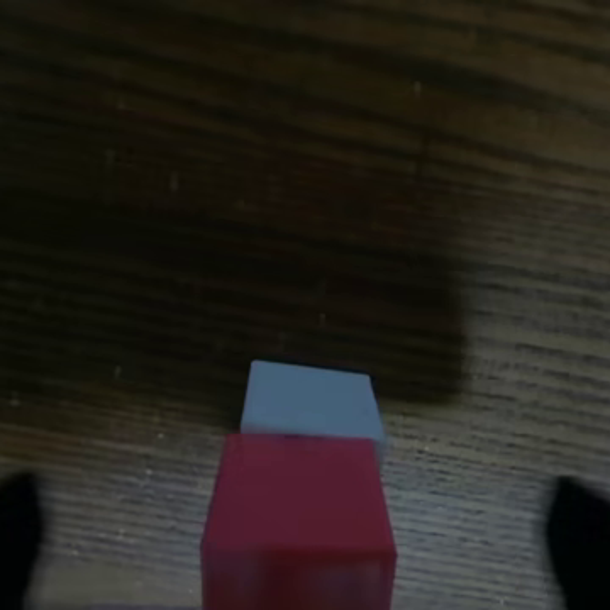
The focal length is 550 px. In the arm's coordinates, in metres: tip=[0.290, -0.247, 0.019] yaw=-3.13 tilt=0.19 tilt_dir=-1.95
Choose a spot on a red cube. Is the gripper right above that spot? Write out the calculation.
Red cube: at (299, 515)
Where the gripper would land: (287, 509)
Offset right in the picture ≈ 0.002 m
Offset up in the picture ≈ 0.007 m
Picture right, in the arm's axes = (cos(yaw), sin(yaw)) = (cos(-3.13), sin(-3.13)) = (-1.000, -0.012)
Picture up, in the arm's axes = (-sin(yaw), cos(yaw)) = (0.012, -1.000)
Move = offset right · picture right + offset up · picture up = 0.002 · (-1.000, -0.012) + 0.007 · (0.012, -1.000) = (-0.002, -0.007) m
New position = tip + move = (0.290, -0.247) + (-0.002, -0.007) = (0.288, -0.254) m
Length of the move = √((-0.002)² + (-0.007)²) = 0.007 m
Lined up (within 0.02 m)? 0.007 < 0.02, so yes
